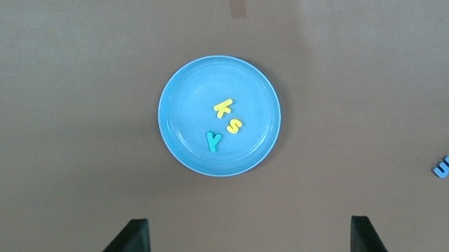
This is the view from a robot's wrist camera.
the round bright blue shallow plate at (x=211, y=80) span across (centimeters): 20
